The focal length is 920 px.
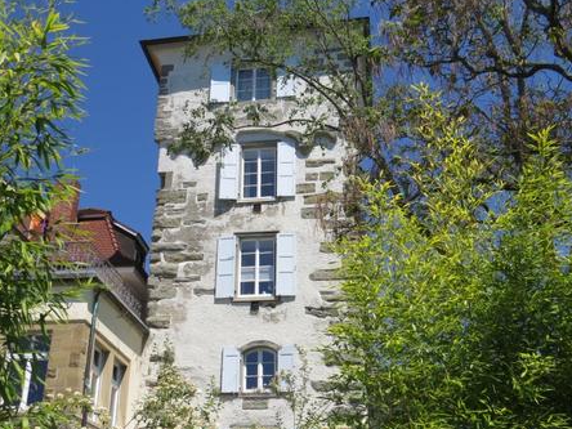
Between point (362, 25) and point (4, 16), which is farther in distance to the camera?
point (362, 25)

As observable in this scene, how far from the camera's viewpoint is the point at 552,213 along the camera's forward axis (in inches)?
327

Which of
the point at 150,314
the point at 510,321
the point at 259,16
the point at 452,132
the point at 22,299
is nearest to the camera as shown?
the point at 22,299

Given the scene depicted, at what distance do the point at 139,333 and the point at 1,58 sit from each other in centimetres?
987

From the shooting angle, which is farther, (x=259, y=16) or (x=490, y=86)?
(x=259, y=16)

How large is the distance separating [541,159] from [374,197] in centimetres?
179

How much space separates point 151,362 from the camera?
48.8 feet

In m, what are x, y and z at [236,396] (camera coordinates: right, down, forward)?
(-0.78, 2.86, 14.45)

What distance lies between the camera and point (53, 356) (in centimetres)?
1265

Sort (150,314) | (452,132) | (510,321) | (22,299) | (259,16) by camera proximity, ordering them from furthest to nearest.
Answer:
(150,314)
(259,16)
(452,132)
(510,321)
(22,299)

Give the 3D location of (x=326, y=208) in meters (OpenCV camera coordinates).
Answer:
(0.51, -0.08, 11.58)

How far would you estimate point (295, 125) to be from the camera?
16.2 meters

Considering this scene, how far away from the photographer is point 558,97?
1084 centimetres

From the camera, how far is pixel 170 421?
6.85m

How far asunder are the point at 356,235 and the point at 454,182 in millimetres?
2648

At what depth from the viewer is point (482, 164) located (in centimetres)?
998

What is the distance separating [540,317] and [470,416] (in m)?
1.03

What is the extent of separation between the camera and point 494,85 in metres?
10.8

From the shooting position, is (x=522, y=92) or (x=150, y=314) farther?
(x=150, y=314)

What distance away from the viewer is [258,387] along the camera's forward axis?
1462 centimetres

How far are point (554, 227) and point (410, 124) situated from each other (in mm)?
2810

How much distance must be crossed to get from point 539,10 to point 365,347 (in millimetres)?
4502

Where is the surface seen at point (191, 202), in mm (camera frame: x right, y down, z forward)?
(-1660, -203, 16068)
